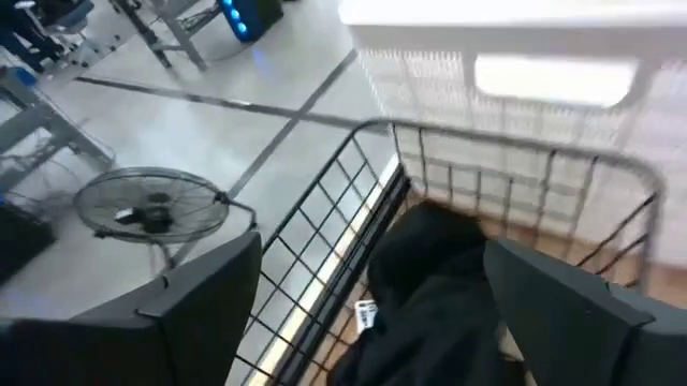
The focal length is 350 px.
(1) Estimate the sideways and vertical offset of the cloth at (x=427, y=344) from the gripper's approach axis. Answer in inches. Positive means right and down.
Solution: (1.7, 4.5)
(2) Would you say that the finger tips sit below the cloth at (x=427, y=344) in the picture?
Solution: no
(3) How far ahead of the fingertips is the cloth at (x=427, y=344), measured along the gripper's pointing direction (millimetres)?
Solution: 84
